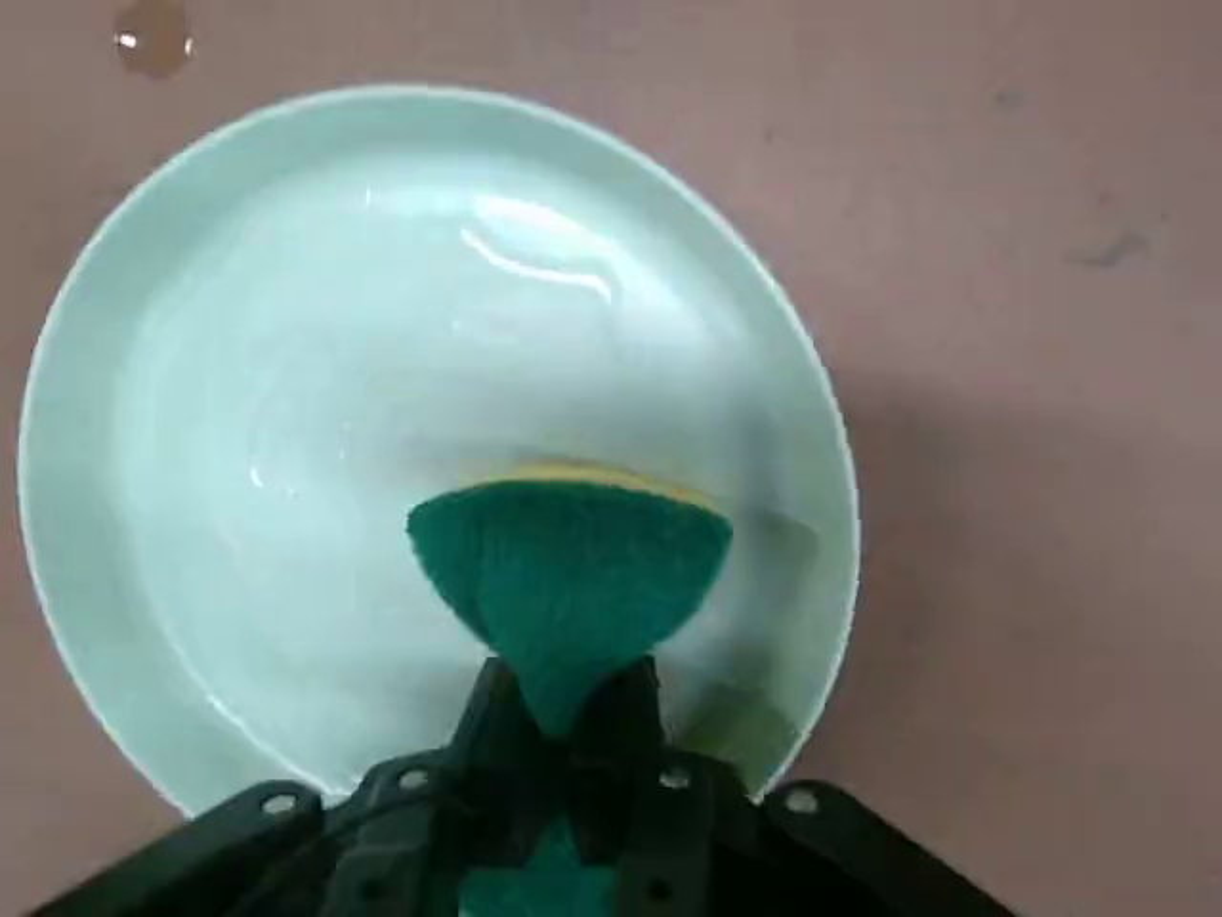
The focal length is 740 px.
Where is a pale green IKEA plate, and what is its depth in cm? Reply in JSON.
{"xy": [289, 383], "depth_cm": 17.0}
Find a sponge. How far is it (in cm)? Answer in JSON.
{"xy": [569, 570], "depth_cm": 12.8}
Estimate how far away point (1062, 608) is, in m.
0.161
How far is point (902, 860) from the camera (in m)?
0.087
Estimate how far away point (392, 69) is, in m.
0.156
